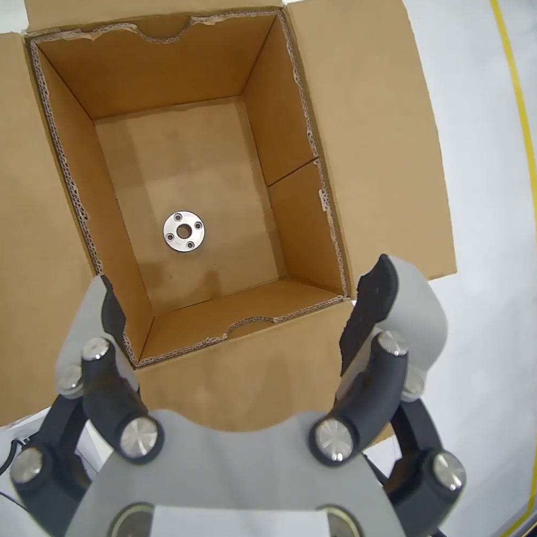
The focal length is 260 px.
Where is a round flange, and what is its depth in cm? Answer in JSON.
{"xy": [182, 230], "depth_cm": 36.8}
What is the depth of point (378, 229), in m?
0.260
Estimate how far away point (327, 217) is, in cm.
26.8
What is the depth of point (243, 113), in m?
0.377
